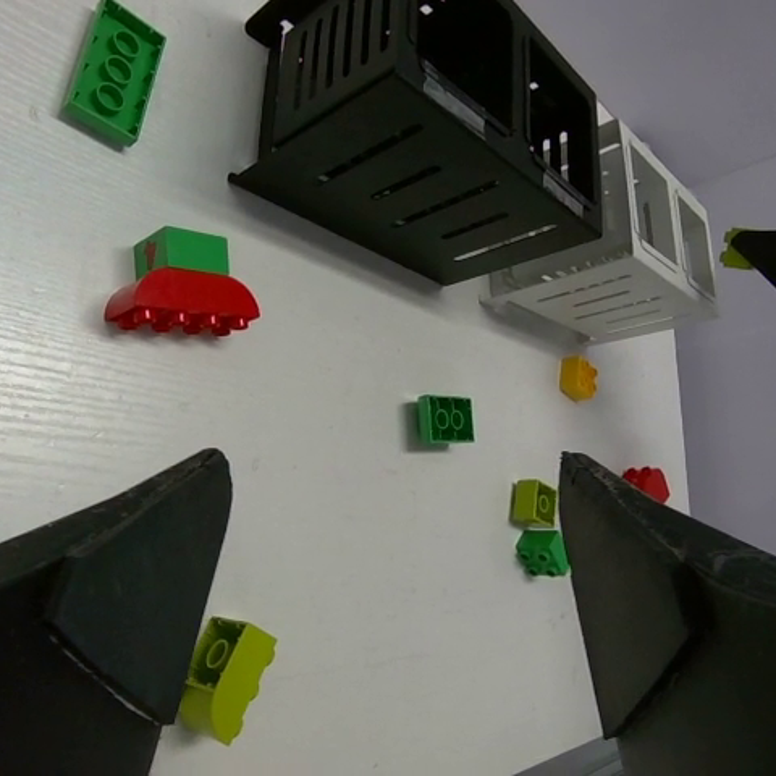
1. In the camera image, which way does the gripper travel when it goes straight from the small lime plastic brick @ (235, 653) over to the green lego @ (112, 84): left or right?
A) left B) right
A)
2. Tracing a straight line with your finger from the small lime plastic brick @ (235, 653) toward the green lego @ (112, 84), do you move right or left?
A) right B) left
B)
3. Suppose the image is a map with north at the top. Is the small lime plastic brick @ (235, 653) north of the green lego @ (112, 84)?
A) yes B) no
B)
